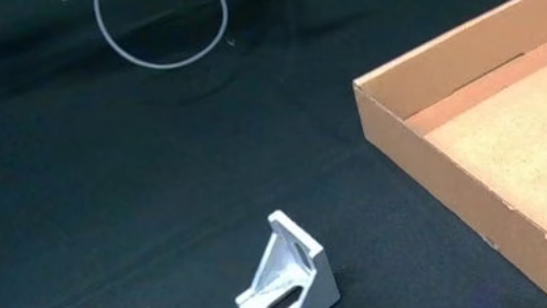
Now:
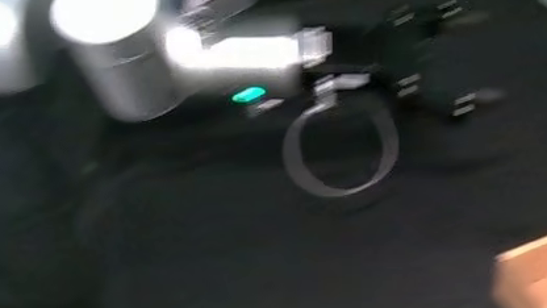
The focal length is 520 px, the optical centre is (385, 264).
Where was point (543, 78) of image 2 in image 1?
out of view
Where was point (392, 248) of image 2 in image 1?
[252, 117]
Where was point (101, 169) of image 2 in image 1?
out of view
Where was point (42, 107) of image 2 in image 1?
out of view
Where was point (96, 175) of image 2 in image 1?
out of view
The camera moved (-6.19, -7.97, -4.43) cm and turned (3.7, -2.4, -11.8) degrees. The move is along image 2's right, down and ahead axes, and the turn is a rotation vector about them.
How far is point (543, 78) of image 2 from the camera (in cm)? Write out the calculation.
Same point in image 1: out of view, so can't triangulate
Depth by eye: about 57.6 cm
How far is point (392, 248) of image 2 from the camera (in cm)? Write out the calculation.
Same point in image 1: (252, 117)
Lens distortion: small
Corrected for the turn = (252, 117) rotated by (-3.7, 2.4, 11.8) degrees = (305, 132)
Shift in y = 132 - 248 = -116 px
Pixels from centre = 132 - 264 = -132 px
Depth = (focal length * move down - pixels from centre * move ahead) / shift = (520 * (-7.97) - (-132) * (-4.43)) / (-116) = (-4144.4 - 584.76) / (-116) = -4729.16 / (-116) = 40.8 cm
